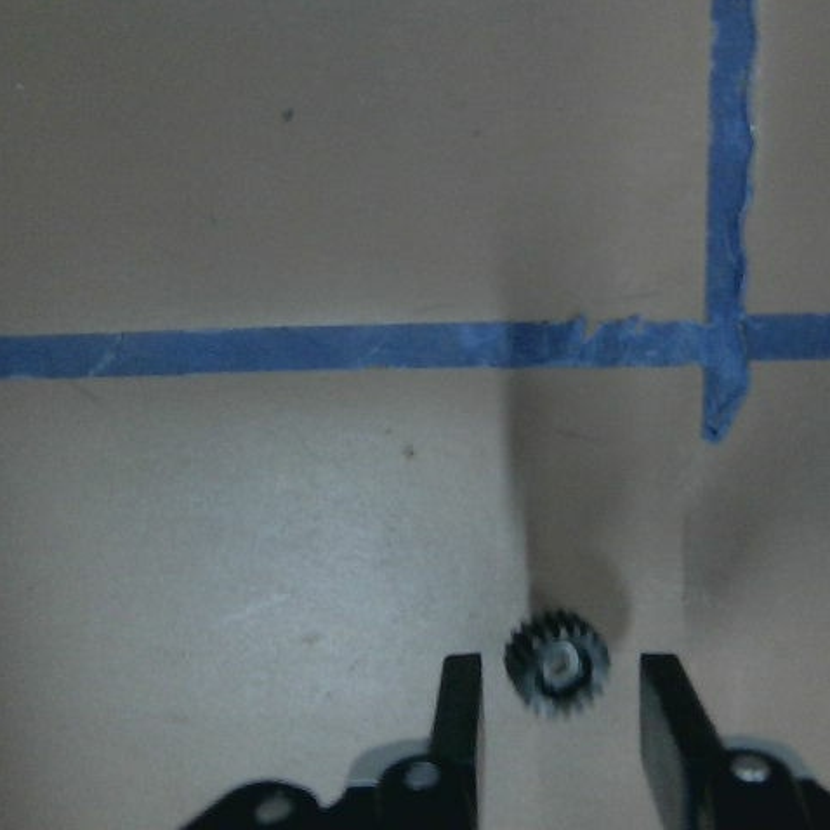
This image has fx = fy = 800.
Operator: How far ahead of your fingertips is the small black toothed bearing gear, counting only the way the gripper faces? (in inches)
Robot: Approximately 0.8 inches.
